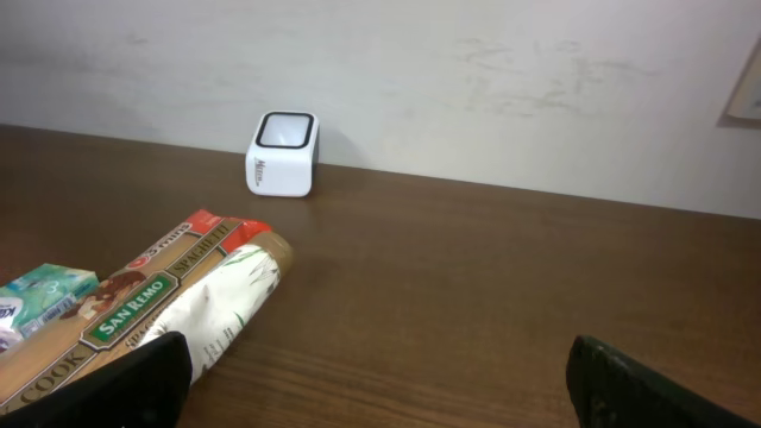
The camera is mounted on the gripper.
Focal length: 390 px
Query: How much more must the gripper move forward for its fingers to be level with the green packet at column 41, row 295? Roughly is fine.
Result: 15 cm along the approach axis.
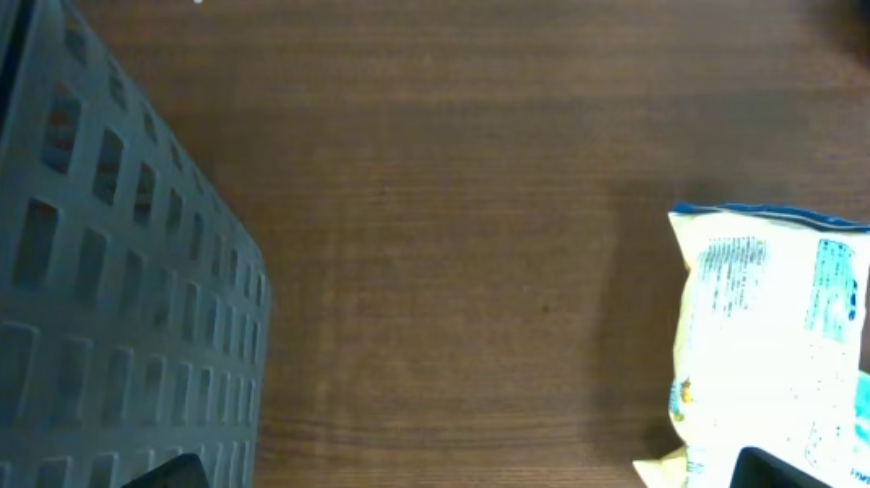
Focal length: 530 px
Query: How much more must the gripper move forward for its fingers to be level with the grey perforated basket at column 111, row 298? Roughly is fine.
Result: 9 cm along the approach axis.
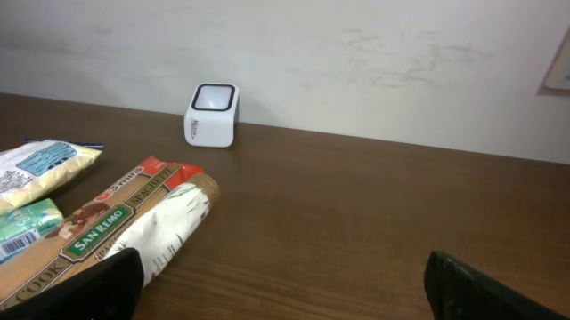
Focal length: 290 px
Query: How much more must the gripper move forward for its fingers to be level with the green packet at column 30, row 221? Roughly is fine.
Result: 17 cm along the approach axis.
